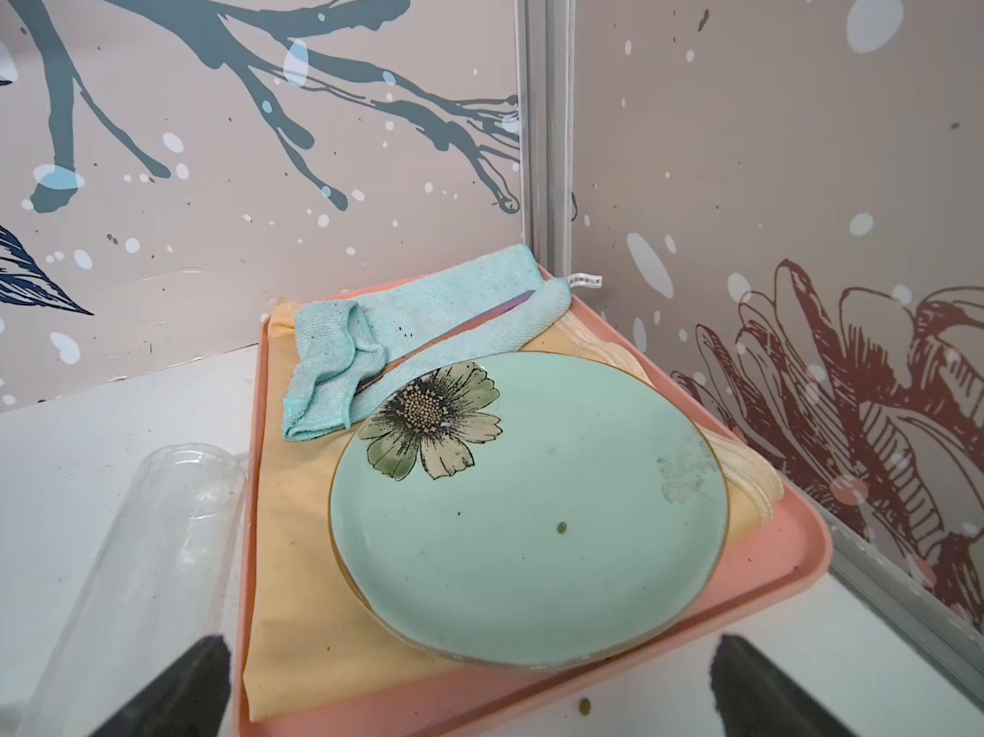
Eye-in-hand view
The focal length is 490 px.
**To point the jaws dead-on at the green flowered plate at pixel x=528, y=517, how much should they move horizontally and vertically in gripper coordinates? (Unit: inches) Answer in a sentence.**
The alignment correction needed for the green flowered plate at pixel x=528, y=517 in the gripper's frame is 1.2 inches right and 3.1 inches down.

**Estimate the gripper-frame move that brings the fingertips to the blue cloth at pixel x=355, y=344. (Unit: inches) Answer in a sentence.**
The fingertips will meet the blue cloth at pixel x=355, y=344 after a gripper-frame move of 3.5 inches left, 2.3 inches down and 11.4 inches forward.

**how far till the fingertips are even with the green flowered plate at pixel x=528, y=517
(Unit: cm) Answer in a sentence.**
Measured along the approach axis, the fingertips are short of the green flowered plate at pixel x=528, y=517 by 12.9 centimeters.

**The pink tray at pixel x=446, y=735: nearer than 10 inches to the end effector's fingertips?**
Yes

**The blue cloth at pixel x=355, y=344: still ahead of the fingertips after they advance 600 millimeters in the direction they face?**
No

